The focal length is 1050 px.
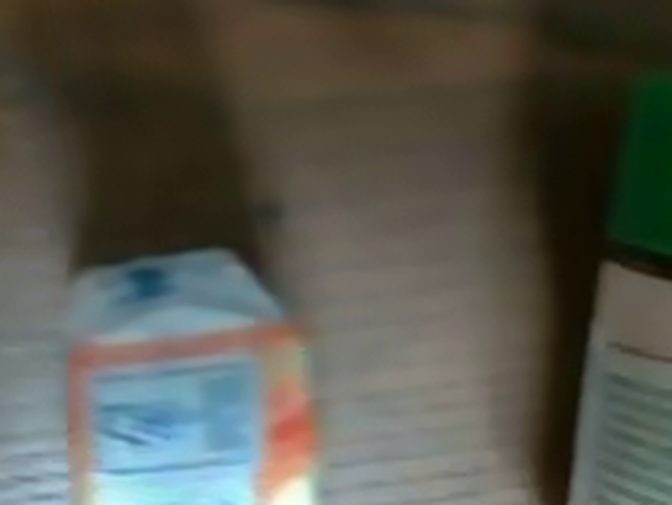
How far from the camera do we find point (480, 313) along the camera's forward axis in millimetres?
170

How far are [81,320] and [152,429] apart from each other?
0.056 feet

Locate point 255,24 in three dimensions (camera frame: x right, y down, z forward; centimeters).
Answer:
(-1.2, -3.4, 15.6)

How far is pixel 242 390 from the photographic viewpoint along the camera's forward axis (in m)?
0.116

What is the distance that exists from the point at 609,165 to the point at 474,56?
28 mm

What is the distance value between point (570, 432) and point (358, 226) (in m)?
0.051

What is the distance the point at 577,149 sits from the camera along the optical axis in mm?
169

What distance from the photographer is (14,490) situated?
159mm

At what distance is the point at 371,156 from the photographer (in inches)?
6.41

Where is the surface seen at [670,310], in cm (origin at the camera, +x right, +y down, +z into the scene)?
(4.0, 0.7, 12.7)

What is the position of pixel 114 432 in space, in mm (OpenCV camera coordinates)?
(-25, 20, 114)

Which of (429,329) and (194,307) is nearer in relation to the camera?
(194,307)

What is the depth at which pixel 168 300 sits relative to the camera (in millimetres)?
121

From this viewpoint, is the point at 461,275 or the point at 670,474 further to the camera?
the point at 461,275

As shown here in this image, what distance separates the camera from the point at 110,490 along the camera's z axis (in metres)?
0.114

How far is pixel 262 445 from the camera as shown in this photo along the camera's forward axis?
117 millimetres

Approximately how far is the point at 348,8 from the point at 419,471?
2.95 inches

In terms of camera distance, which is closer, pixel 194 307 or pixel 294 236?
pixel 194 307

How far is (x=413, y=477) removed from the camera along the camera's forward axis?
172mm

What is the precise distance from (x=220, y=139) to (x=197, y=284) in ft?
0.129
